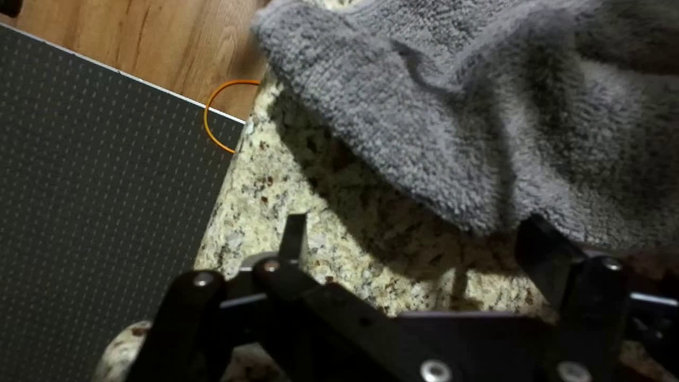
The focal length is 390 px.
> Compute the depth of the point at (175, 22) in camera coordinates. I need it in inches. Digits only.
38.7
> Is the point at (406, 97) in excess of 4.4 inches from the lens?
Yes.
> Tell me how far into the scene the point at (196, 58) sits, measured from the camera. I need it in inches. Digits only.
39.6
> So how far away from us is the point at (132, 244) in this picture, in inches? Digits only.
43.3
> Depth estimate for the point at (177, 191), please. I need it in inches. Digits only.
42.5
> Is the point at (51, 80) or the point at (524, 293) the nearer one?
point at (524, 293)
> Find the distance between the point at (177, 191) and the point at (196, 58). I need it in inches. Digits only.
14.3
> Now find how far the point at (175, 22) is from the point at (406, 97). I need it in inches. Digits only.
40.4
